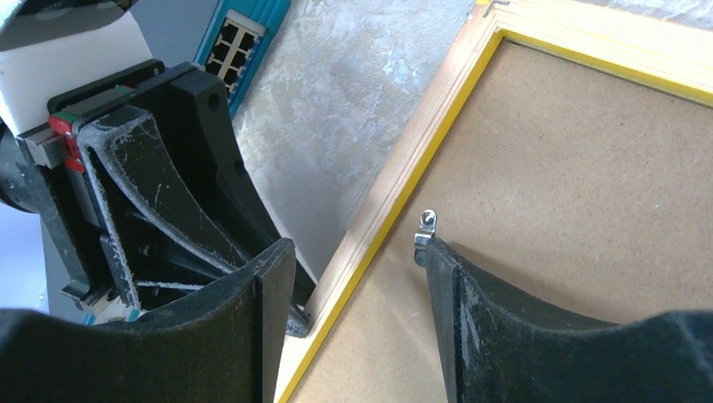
1. Pixel (239,337) is how far from the camera in millimetres? Return JSON.
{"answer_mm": 83}
2. Pixel (605,194) is how far from the camera in millimetres? Return JSON.
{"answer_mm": 119}
3. Pixel (371,344) is how far from the camera in millimetres? Return JSON.
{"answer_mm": 174}
4. Pixel (365,62) is how far from the camera in millimetres? Return JSON.
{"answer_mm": 207}
5. Pixel (612,90) is how far from the camera in millimetres? Return JSON.
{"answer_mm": 120}
